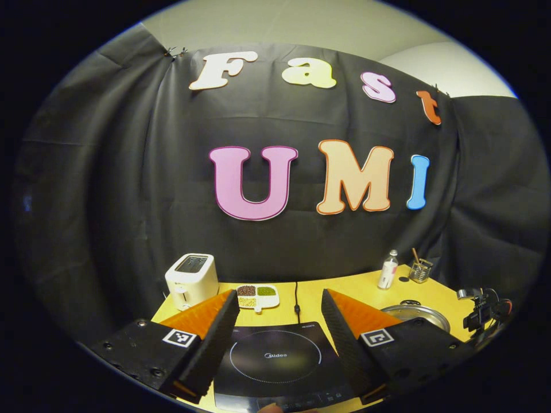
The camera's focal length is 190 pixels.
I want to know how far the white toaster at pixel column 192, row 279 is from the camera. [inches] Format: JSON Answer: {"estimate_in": 17.0}
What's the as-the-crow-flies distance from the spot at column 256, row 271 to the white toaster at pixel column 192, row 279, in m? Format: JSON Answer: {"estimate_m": 0.295}
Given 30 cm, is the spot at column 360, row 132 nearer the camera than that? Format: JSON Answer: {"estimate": false}
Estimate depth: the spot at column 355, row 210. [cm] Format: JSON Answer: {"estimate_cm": 66.2}
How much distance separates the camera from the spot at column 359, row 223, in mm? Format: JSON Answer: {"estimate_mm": 676}
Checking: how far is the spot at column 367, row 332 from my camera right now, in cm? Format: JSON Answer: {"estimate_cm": 6.2}
